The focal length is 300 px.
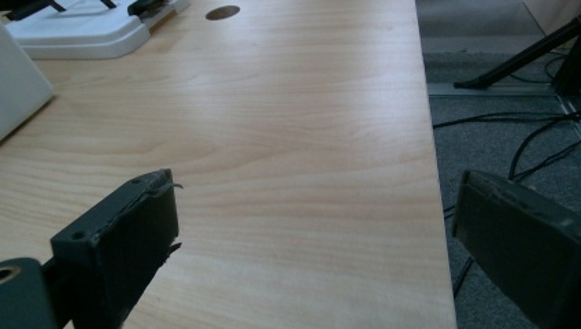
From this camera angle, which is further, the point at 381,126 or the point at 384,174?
the point at 381,126

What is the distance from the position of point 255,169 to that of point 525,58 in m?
1.312

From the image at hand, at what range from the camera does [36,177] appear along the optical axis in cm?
23.1

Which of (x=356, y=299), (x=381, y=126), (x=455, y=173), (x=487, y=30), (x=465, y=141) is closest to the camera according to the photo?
(x=356, y=299)

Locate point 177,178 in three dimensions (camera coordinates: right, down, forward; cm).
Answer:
(-7.8, 1.0, 20.7)

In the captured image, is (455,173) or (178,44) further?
(455,173)

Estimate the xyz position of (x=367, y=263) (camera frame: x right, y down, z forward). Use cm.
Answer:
(3.9, 5.0, 14.8)

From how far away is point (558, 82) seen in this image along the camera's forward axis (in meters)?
1.100

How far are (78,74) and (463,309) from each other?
0.848 metres

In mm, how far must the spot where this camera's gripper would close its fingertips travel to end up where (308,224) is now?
61

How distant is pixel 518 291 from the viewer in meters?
0.068

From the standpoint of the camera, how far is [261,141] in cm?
22.0

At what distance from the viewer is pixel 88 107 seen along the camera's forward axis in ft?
0.957

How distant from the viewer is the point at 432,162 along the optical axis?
0.184 meters

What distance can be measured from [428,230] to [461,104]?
1186 millimetres

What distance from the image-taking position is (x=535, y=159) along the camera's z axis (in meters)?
0.932

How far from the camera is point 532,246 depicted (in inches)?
2.53

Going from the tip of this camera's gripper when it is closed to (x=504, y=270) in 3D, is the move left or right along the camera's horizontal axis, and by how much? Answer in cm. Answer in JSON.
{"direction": "right", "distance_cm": 4.4}

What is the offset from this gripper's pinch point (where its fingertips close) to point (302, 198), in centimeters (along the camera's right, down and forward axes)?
(-0.1, 1.4, 6.8)

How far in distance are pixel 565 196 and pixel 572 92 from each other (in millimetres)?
504

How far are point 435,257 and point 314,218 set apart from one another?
2.51 inches

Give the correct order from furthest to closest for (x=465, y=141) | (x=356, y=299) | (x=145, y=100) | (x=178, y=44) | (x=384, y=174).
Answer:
1. (x=465, y=141)
2. (x=178, y=44)
3. (x=145, y=100)
4. (x=384, y=174)
5. (x=356, y=299)

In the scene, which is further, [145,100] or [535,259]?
[145,100]

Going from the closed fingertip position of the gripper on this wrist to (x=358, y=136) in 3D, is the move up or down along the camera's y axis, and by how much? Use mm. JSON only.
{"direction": "up", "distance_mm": 26}

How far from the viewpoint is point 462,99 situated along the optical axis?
116.7 centimetres

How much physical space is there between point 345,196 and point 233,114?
4.85 inches

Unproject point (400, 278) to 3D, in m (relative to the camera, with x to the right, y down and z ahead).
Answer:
(0.052, 0.054, 0.140)
